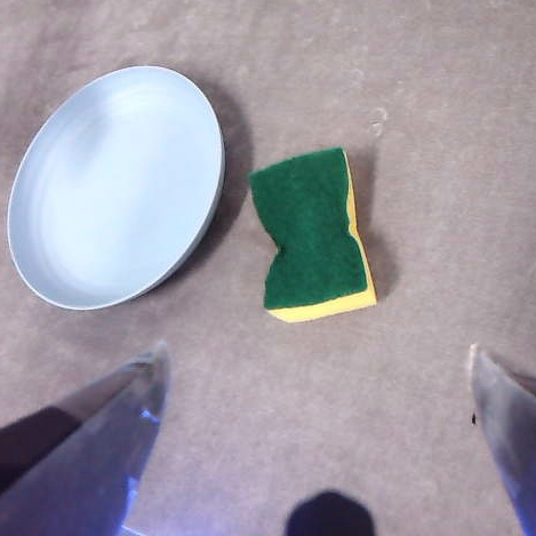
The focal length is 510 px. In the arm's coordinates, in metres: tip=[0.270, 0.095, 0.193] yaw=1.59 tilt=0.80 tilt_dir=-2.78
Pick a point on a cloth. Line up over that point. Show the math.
Cloth: at (311, 232)
Spot straight below the gripper: (422, 416)
Error right in the picture ≈ -0.056 m
Error up in the picture ≈ 0.106 m
Picture right, in the arm's axes = (cos(yaw), sin(yaw)) = (cos(1.59), sin(1.59)) = (-0.019, 1.000)
Picture up, in the arm's axes = (-sin(yaw), cos(yaw)) = (-1.000, -0.019)
Move = error right * picture right + error up * picture up = -0.056 * (-0.019, 1.000) + 0.106 * (-1.000, -0.019) = (-0.105, -0.058) m
New position = tip + move = (0.270, 0.095) + (-0.105, -0.058) = (0.165, 0.037) m
Distance to move = sqrt((-0.105)^2 + (-0.058)^2) = 0.120 m
Lined up before moving (within 0.02 m)? 0.120 >= 0.02, so no
